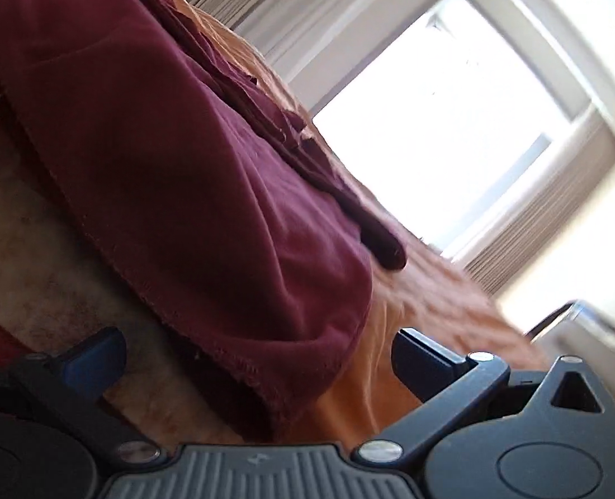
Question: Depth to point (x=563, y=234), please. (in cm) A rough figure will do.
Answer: 267 cm

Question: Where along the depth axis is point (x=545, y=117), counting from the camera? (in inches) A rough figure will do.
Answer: 119 in

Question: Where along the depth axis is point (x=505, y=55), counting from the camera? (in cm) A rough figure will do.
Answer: 285 cm

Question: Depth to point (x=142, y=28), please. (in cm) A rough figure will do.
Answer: 18 cm

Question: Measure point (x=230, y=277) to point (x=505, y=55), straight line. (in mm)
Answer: 3546 mm

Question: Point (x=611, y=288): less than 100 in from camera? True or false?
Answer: true

